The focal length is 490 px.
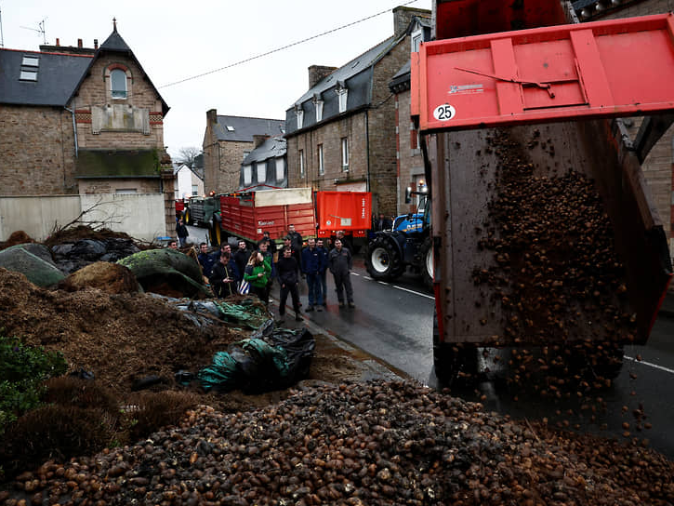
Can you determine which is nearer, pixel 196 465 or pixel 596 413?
pixel 196 465

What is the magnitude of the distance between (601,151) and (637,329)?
2.19 m

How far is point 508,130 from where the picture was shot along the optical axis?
643 centimetres

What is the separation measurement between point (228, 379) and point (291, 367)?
0.79 meters

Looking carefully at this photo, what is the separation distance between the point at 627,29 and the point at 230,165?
162 ft

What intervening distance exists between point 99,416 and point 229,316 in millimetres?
4187

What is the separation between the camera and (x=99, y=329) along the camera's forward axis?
641 centimetres

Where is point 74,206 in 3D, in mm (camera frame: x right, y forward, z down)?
(-9782, 18530, -1754)

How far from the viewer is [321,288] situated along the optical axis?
12.3m

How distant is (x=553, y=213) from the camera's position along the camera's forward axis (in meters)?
5.57

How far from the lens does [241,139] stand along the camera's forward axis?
51838mm

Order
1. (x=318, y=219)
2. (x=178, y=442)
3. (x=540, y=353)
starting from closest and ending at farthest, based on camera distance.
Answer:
(x=178, y=442) → (x=540, y=353) → (x=318, y=219)

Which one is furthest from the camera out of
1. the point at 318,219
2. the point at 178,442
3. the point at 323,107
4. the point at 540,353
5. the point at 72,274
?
the point at 323,107

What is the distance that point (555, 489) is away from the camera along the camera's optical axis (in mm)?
3359

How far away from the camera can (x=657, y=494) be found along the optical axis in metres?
3.78

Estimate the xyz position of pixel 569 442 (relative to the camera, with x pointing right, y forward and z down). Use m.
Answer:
(2.14, 4.47, 1.74)

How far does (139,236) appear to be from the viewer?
19.4 m

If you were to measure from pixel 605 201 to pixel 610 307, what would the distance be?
1.26 meters

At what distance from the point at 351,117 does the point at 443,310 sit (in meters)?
24.1

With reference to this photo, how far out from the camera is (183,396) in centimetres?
516

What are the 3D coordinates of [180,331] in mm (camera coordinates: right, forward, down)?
(-2185, 6921, 1100)

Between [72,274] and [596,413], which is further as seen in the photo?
[72,274]

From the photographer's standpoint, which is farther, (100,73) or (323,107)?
(323,107)
